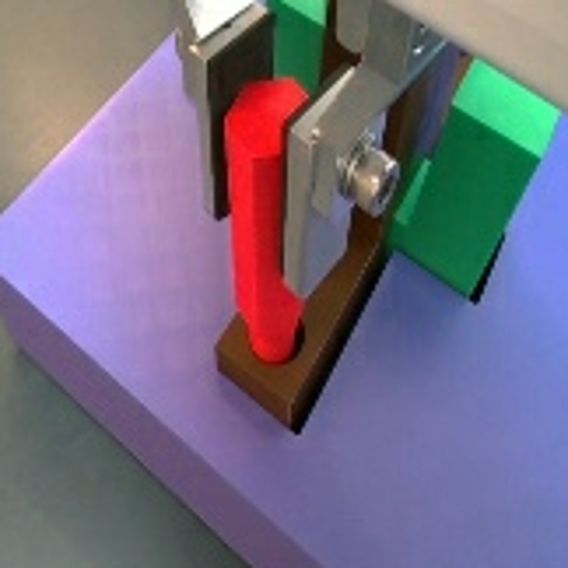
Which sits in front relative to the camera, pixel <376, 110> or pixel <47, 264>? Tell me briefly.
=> Looks like pixel <376, 110>.
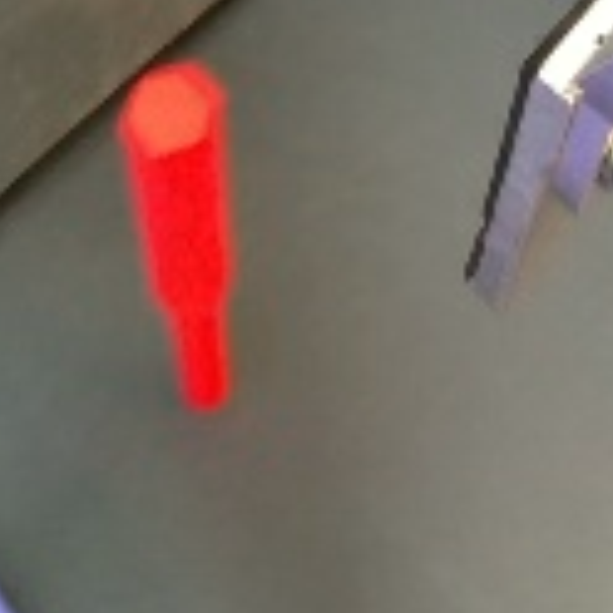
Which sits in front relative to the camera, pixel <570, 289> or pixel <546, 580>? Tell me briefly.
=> Looks like pixel <546, 580>.
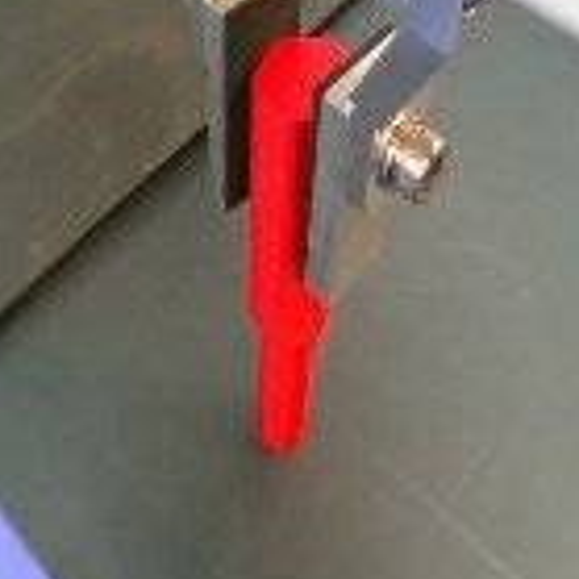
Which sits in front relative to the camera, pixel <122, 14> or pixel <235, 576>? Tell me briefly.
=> Looks like pixel <235, 576>.
